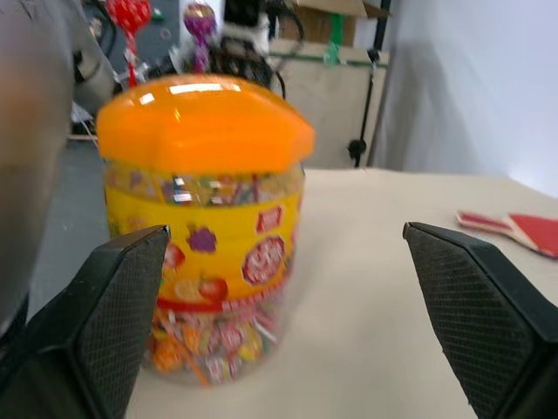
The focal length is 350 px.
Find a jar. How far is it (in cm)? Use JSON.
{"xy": [205, 261], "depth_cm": 20.1}
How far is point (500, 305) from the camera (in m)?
0.063
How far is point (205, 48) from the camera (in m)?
0.288
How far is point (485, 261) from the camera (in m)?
0.071
